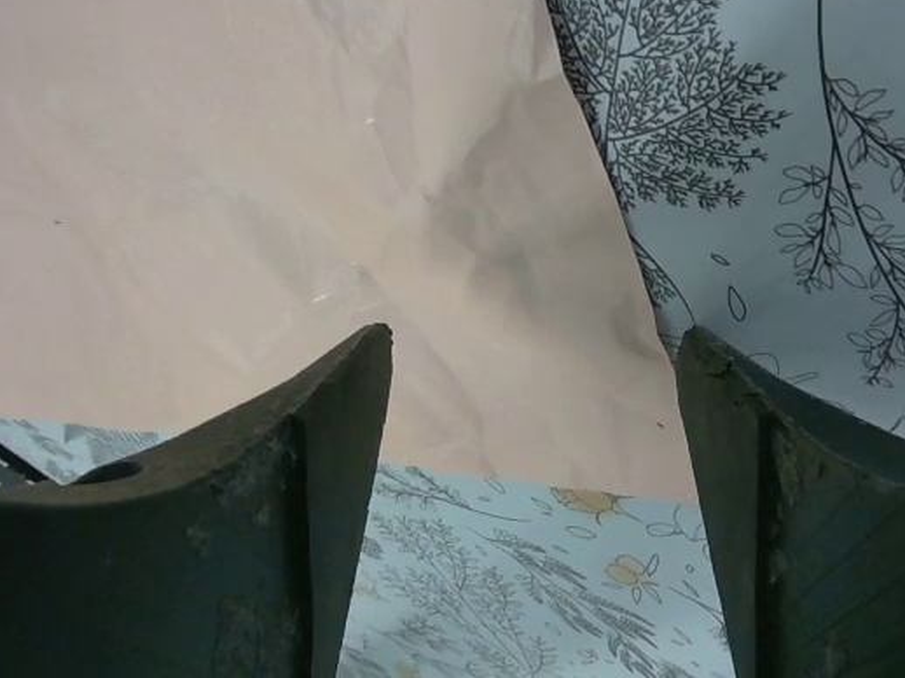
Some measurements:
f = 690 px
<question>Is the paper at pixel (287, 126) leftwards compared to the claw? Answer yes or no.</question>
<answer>yes</answer>
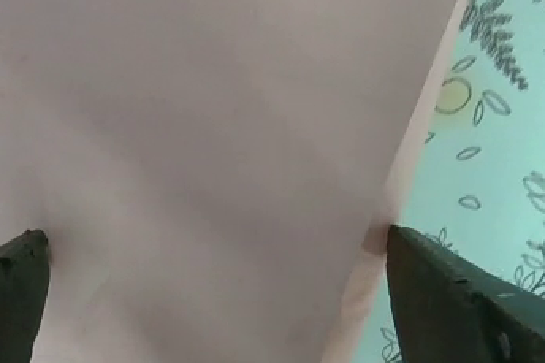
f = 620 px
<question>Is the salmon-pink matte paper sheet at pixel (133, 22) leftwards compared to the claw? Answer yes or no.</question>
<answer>yes</answer>
